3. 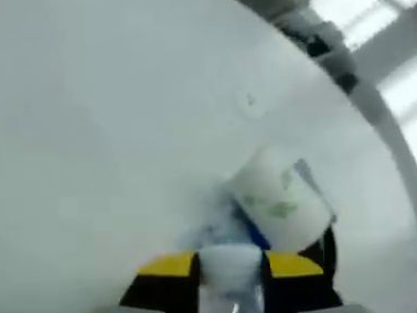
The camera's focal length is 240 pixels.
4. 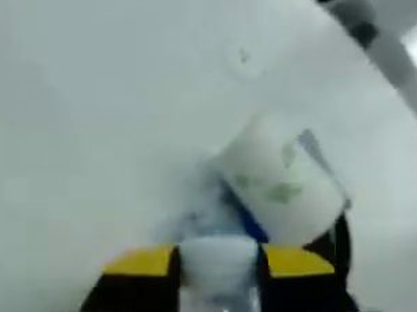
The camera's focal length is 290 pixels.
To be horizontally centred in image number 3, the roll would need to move left.
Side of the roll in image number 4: right.
